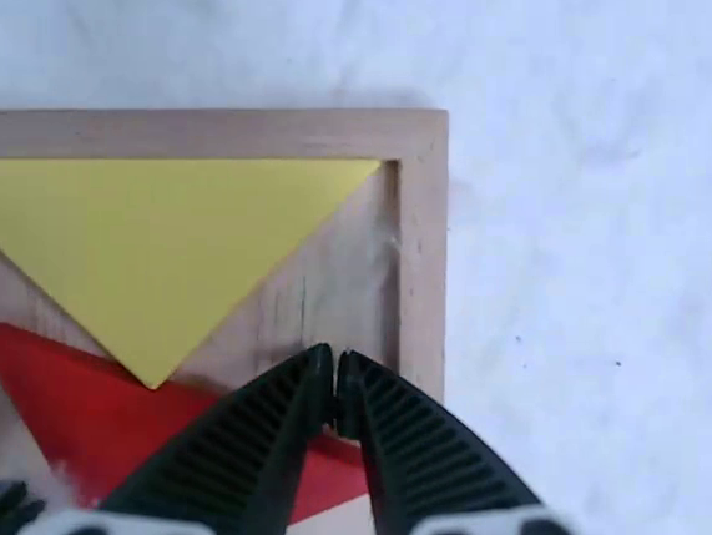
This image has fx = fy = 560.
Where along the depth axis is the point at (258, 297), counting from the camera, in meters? about 0.143 meters
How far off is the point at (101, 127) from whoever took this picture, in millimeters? about 131 millimeters
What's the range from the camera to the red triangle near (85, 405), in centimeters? about 13.9 centimeters
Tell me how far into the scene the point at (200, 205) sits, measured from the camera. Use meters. about 0.134 meters
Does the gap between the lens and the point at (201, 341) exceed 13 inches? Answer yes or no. no
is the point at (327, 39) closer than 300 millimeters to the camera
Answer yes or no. yes
